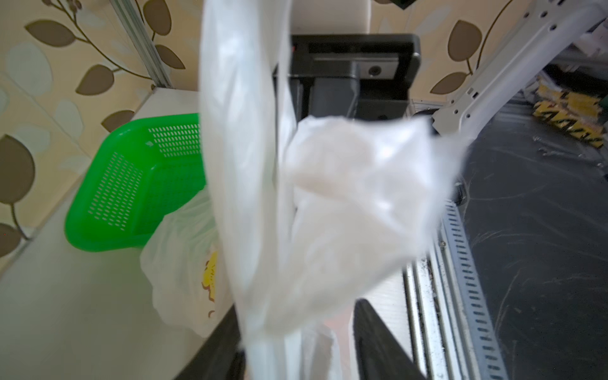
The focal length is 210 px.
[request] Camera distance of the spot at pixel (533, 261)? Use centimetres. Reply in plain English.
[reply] From the lens, the spot at pixel (533, 261) is about 39.5 centimetres away.
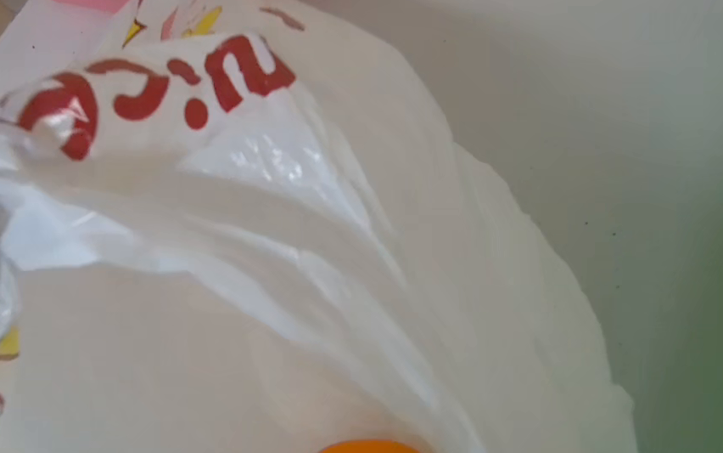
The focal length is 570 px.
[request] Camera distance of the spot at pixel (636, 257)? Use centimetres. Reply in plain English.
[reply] From the lens, the spot at pixel (636, 257) is about 33.4 centimetres away.
